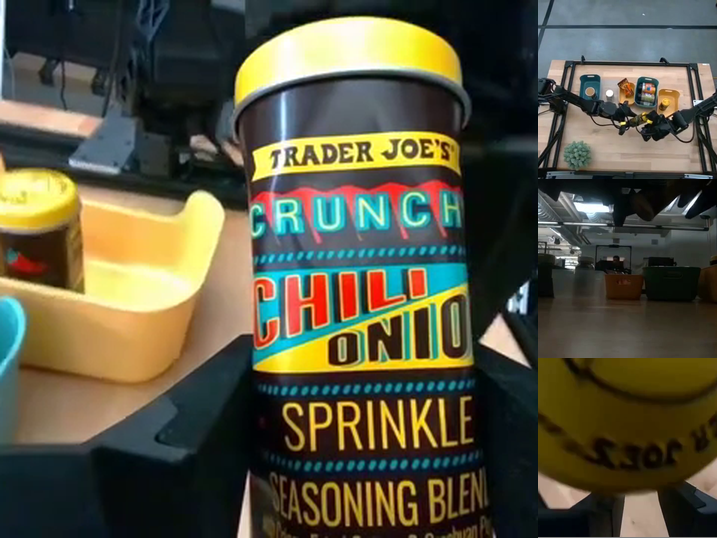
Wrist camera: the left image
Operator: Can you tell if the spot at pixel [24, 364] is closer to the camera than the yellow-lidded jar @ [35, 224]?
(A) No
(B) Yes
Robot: A
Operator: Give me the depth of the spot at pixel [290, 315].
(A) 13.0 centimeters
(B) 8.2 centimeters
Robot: B
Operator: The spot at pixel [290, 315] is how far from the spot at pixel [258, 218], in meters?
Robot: 0.019 meters
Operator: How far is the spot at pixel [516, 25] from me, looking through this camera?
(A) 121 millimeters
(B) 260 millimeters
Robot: A
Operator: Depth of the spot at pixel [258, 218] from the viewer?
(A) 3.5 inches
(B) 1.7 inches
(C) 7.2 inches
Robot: A
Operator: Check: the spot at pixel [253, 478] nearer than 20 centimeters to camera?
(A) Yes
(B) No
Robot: A
